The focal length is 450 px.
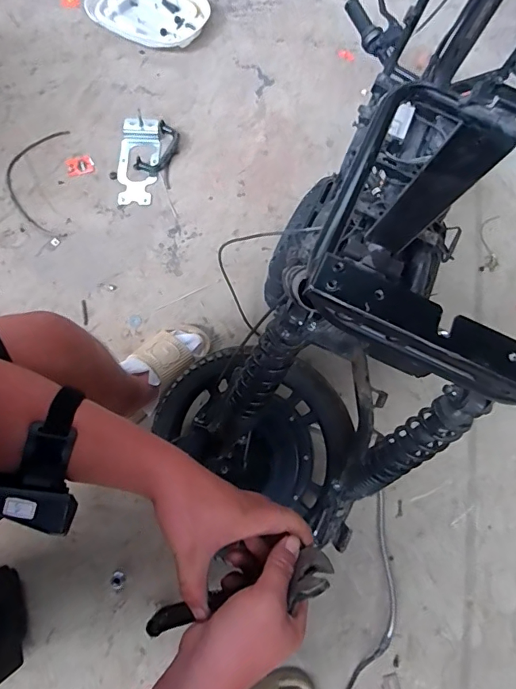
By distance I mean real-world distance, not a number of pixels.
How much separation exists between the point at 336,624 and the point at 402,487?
276mm

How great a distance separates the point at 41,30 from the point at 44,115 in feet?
1.07

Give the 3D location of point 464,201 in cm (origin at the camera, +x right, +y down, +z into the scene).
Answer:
(52.6, -36.5, 114.3)

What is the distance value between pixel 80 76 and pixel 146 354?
88.6 cm

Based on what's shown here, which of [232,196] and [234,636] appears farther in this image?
[232,196]

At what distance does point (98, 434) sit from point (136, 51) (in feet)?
4.21

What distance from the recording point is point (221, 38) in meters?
1.30

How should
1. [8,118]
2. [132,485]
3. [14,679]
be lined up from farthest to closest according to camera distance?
[8,118], [14,679], [132,485]

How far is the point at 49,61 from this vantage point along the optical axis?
1.23 metres

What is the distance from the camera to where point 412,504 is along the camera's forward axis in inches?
35.76

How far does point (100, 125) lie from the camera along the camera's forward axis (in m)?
1.16

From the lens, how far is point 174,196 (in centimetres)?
111.6

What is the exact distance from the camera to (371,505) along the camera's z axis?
0.89 m

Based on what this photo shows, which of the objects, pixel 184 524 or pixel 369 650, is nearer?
pixel 184 524

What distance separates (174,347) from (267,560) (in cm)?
58.8

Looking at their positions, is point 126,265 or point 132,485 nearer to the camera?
point 132,485

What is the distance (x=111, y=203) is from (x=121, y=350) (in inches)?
15.29

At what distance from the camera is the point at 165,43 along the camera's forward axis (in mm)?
1266

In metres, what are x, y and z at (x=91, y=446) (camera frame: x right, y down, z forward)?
(-0.144, 0.088, 0.388)

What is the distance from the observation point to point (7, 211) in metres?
1.06

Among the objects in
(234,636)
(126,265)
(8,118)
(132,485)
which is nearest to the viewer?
(234,636)

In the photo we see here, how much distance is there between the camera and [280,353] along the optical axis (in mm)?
471

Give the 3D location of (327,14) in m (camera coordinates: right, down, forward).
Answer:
(0.215, -1.030, 1.362)
